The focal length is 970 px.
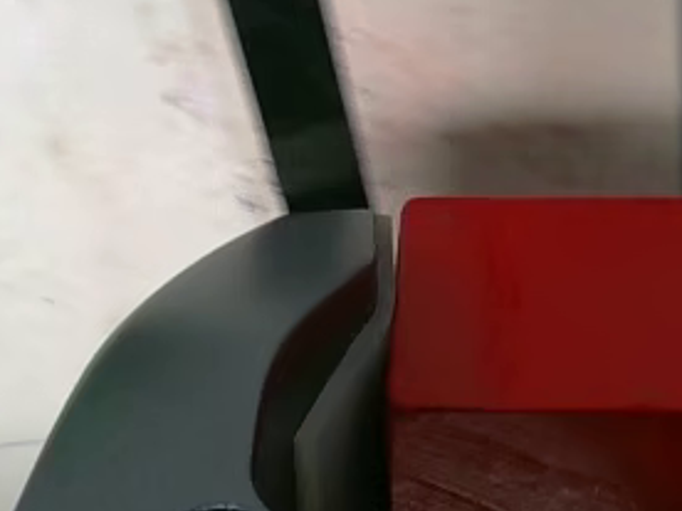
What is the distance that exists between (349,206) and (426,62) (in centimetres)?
3.3

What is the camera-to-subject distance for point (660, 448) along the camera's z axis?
100 millimetres

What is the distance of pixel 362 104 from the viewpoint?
0.184 meters

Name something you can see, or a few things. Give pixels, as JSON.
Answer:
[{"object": "red block", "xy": [569, 398]}]

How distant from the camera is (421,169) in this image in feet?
0.627

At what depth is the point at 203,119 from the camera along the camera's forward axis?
0.187m

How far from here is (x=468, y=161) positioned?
0.190 m

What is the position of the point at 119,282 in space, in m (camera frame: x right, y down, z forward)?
(-0.047, 0.006, 0.208)

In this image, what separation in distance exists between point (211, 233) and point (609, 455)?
116mm

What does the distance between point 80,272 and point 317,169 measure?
0.057m

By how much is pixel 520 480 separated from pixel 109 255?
123 millimetres

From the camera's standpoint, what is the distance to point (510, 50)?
0.178m

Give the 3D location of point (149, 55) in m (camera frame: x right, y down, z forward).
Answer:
(-0.035, -0.036, 0.181)

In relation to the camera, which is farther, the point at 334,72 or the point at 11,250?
the point at 11,250

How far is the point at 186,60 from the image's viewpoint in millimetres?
181

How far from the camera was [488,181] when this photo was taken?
192mm
